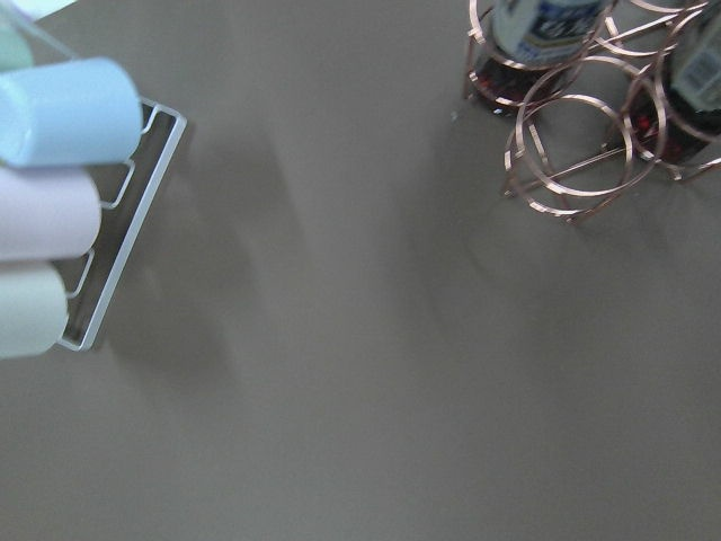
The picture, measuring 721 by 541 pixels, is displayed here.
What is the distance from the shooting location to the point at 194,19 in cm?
47.1

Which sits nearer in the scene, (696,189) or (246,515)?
(696,189)

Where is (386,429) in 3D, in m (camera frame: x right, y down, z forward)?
(0.021, 0.127, 0.426)

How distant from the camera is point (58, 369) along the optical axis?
47.3 centimetres

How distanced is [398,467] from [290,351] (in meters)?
0.13

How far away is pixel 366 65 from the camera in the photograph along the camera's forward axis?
44.6 cm

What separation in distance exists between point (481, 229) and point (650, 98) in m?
0.15

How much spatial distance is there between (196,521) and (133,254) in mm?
238

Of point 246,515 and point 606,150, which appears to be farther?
point 246,515

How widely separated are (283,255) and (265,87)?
0.15 m

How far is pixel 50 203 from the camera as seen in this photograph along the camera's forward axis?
32.9 centimetres

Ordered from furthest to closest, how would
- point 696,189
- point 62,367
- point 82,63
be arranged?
point 62,367
point 696,189
point 82,63

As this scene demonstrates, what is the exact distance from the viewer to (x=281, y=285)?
0.45 m

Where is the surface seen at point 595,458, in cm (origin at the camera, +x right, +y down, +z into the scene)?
(18.0, 14.1, 40.1)

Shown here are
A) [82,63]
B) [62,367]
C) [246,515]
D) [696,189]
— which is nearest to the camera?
[82,63]

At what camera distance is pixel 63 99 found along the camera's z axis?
30.9cm

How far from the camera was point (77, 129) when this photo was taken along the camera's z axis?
1.035ft

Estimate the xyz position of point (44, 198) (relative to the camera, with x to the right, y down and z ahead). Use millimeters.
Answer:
(-197, -46, 326)

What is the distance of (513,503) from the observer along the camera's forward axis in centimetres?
40.8

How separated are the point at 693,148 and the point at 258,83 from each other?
0.35 metres

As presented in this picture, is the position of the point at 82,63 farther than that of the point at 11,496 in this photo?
No

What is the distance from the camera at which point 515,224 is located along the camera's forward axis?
42.0 centimetres

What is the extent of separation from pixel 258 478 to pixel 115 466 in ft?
0.43
